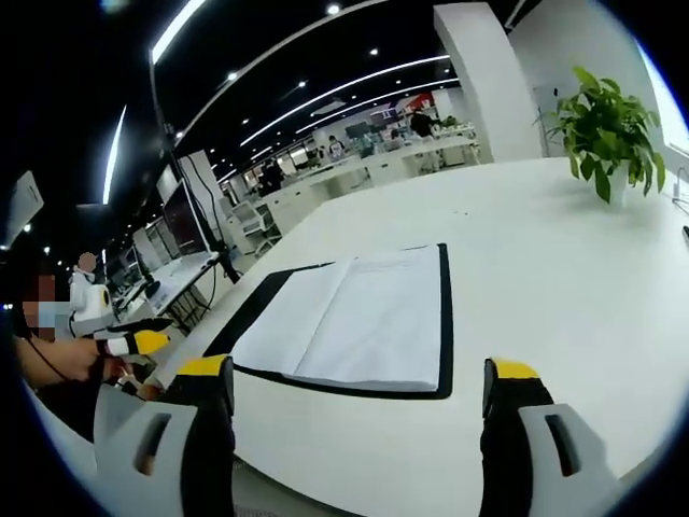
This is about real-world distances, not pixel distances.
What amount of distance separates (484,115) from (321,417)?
2.911 meters

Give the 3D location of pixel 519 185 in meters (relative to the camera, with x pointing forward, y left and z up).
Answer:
(0.556, -0.532, 0.248)

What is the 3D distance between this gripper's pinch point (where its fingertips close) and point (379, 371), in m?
0.132

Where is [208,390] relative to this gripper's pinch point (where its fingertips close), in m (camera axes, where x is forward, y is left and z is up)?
(-0.033, 0.084, -0.008)

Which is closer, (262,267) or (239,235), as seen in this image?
(262,267)

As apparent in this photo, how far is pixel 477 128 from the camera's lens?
88.22 inches

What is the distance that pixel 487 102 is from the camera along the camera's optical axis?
1756 mm

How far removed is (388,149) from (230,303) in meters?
4.181

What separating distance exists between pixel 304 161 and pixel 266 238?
325.6 centimetres

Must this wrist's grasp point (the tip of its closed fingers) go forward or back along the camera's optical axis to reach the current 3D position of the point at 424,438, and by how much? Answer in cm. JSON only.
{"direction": "forward", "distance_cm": 3.6}

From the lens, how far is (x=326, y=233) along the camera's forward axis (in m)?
0.766

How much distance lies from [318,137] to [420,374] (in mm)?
6319

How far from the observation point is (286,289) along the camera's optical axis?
51.8 centimetres

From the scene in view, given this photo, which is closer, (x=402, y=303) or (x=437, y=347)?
(x=437, y=347)

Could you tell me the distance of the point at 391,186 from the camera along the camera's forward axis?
1018 mm

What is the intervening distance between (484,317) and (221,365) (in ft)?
0.955

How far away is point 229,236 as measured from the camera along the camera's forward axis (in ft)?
11.808

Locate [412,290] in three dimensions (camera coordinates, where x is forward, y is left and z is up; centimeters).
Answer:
(34.5, -9.3, -4.2)

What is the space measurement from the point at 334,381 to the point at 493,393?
7.97 inches

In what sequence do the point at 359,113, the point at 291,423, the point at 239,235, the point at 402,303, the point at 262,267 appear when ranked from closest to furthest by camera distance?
the point at 291,423
the point at 402,303
the point at 262,267
the point at 239,235
the point at 359,113

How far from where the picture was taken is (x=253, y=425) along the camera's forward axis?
225mm

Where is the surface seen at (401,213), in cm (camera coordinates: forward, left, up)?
(67.4, -14.5, 15.1)

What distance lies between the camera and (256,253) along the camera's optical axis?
3.312 metres

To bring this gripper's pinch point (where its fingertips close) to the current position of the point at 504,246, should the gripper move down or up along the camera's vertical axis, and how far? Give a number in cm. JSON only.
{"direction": "up", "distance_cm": 9.3}

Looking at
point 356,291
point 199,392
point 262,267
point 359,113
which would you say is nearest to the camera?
point 199,392

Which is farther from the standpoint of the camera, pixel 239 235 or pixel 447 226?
pixel 239 235

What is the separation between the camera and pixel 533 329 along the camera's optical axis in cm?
20.3
